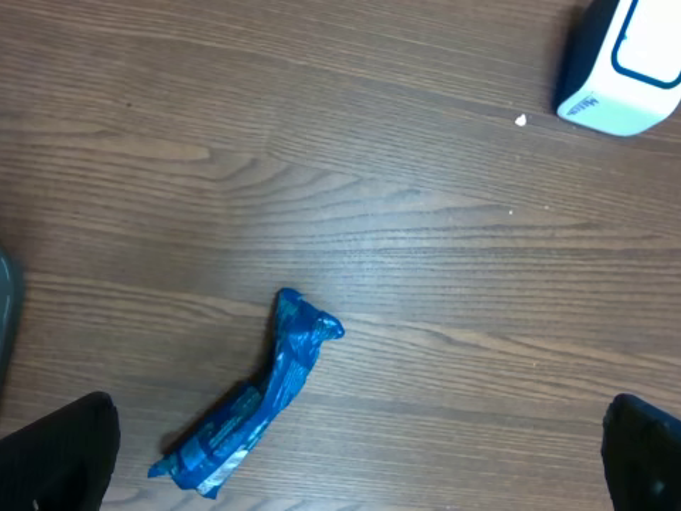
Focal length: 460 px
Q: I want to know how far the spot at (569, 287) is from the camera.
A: Its depth is about 434 mm.
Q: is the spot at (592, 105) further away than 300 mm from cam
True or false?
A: true
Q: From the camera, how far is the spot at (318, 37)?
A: I'd estimate 407 mm.
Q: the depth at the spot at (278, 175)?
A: I'd estimate 398 mm.
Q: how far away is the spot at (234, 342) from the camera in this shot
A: 388 mm from the camera.
